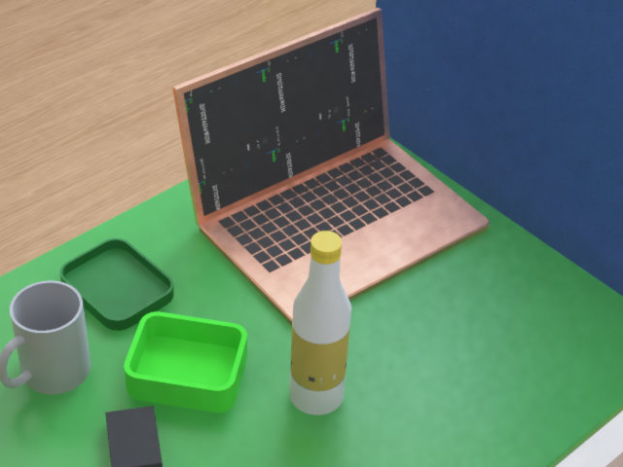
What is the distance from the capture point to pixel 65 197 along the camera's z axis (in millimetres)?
2507

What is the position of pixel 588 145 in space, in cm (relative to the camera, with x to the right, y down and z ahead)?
(34.3, -10.9, 150.3)

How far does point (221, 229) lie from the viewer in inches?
59.31

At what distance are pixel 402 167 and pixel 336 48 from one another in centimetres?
18.8

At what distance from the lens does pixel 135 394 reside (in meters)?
1.313

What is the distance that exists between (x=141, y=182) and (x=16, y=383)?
50.79 inches

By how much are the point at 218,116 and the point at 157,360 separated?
1.014 ft

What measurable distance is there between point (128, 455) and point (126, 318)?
7.72 inches

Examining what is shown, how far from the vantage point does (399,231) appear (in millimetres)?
1517

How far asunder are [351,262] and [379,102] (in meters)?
0.256

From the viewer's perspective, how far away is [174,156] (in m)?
2.618

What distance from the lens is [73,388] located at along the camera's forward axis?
1325 millimetres

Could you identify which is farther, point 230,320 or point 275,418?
point 230,320

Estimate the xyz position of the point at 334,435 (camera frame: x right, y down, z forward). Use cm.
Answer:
(2.4, 21.6, 129.4)

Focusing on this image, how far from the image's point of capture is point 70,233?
7.965ft

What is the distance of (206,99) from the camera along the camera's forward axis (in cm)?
144.1

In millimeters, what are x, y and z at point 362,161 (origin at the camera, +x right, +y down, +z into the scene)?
(68, -97, 1613)

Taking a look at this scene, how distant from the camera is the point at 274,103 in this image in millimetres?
1507

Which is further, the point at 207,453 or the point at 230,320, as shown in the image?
the point at 230,320

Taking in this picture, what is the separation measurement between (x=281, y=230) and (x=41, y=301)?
330mm
